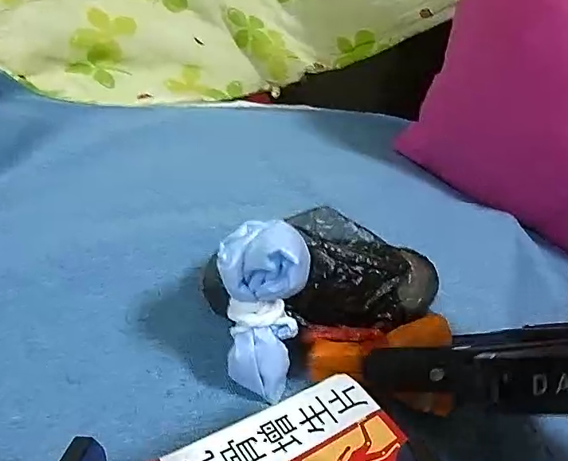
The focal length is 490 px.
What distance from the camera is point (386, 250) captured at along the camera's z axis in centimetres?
23.0

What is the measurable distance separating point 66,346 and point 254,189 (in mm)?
218

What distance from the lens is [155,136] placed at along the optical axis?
47.2 cm

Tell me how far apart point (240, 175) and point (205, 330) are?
0.200 meters

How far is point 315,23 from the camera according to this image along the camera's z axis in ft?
2.547

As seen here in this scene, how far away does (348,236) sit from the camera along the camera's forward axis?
0.225m

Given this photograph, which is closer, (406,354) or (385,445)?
(385,445)

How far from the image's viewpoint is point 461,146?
0.478 meters

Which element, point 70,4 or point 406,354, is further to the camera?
point 70,4

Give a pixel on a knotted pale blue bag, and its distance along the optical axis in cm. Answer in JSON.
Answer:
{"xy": [260, 288], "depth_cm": 18.1}

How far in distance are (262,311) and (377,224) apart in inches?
7.94

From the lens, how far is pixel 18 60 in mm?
568

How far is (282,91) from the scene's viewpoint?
31.33 inches

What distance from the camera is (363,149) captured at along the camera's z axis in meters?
0.569

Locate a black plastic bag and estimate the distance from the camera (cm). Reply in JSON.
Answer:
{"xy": [352, 272], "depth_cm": 22.2}

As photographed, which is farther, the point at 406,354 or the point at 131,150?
the point at 131,150

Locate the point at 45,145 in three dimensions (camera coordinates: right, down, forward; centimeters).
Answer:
(-22.2, -8.8, 42.2)

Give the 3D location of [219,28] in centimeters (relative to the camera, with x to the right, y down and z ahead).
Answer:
(-9.6, -32.8, 73.6)

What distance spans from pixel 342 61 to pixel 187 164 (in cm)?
47.1
